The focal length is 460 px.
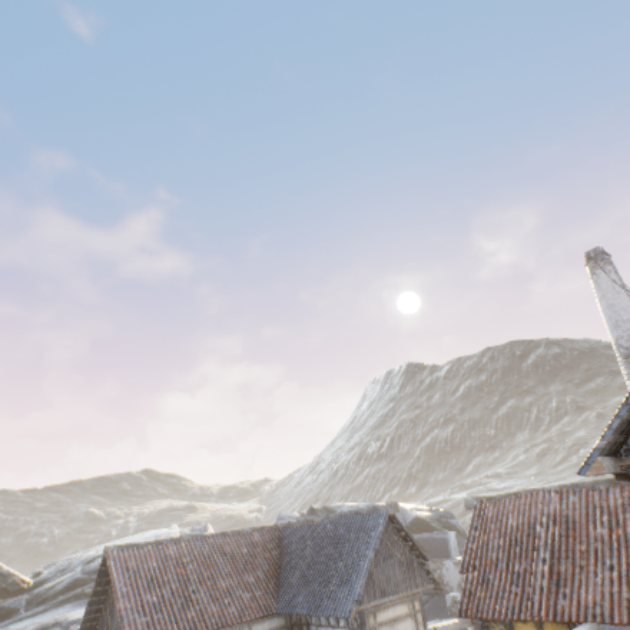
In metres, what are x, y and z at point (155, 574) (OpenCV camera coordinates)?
(-5.87, 9.68, 17.49)

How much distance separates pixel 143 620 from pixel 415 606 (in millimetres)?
9450

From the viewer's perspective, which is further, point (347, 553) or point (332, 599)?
point (347, 553)

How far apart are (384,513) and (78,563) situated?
92.1 ft

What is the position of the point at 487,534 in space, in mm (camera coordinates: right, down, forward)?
(5341, 6744, 13938)

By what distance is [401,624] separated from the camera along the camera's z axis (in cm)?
1611

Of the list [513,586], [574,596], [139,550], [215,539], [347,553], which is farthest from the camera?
[215,539]

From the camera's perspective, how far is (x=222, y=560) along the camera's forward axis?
19218mm

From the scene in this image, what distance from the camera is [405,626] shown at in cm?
1620

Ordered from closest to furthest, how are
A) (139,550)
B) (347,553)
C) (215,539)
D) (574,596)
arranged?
1. (574,596)
2. (347,553)
3. (139,550)
4. (215,539)

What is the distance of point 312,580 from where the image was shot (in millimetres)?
17394

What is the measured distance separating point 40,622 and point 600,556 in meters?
29.1

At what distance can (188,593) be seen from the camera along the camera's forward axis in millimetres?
17193

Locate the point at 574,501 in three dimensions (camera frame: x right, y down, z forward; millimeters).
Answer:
(7389, 5285, 12722)

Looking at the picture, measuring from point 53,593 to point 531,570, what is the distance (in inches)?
1225

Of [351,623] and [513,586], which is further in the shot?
[351,623]

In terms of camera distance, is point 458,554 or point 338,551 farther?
point 458,554

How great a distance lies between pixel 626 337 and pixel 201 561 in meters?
17.3

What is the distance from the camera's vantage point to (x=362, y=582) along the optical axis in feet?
50.4

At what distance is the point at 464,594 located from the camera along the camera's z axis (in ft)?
42.5

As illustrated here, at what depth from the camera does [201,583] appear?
17756mm

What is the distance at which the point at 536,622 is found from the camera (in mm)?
11354

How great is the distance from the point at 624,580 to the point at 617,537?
116cm
